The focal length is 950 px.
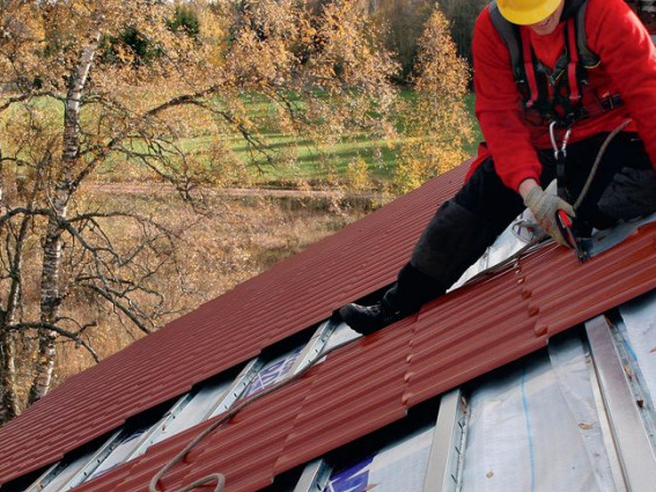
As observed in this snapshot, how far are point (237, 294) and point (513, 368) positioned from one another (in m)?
6.47

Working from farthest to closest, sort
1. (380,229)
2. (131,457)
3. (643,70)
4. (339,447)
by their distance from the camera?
(380,229), (131,457), (643,70), (339,447)

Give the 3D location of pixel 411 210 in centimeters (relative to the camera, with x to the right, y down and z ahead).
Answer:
(77, -33, 894)

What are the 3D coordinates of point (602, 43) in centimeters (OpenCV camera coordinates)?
(108, -80, 388)

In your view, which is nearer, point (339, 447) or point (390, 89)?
point (339, 447)

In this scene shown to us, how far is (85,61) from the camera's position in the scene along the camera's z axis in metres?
17.8

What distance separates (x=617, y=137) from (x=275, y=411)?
5.94 ft

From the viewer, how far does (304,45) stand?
67.5ft

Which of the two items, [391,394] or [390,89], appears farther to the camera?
[390,89]

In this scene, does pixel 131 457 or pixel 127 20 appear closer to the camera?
pixel 131 457

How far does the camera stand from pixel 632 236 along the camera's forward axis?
3.76 meters

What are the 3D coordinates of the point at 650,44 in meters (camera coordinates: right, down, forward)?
(1.26, -0.79, 3.85)

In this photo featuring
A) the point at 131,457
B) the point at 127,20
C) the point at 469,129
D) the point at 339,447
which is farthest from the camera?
the point at 469,129

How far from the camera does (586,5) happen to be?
152 inches

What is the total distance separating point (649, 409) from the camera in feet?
8.20

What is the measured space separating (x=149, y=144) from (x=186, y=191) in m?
1.20

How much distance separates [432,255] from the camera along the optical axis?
4398mm

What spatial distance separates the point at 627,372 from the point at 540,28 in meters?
1.77

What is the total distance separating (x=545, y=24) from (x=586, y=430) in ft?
6.62

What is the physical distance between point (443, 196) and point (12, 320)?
12.4 metres

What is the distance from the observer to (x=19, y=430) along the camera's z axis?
7671 mm

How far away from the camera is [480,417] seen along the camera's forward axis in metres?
2.87

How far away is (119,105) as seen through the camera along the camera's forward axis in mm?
17964
